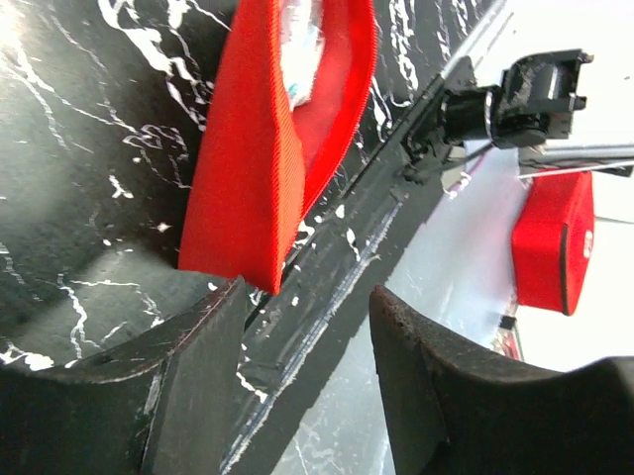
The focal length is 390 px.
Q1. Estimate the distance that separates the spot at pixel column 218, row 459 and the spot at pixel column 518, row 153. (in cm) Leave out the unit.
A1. 78.8

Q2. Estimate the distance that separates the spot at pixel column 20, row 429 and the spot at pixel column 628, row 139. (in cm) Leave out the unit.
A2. 82.6

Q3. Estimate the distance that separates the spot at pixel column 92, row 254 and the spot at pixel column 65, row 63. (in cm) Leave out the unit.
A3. 9.9

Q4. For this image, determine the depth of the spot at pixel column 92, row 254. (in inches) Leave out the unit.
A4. 8.4

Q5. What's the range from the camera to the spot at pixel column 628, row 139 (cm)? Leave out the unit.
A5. 62.7

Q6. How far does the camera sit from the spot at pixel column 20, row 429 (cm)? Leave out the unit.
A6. 4.1

